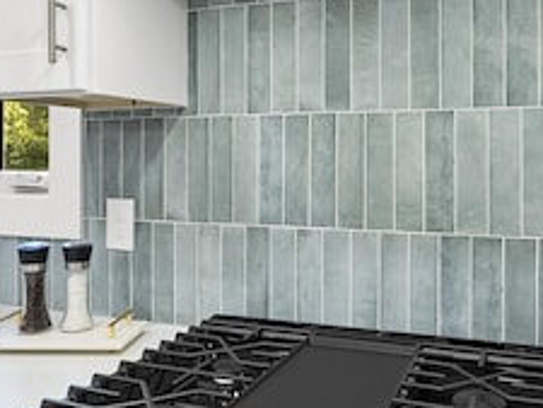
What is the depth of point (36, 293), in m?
1.357
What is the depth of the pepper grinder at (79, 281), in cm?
135.8
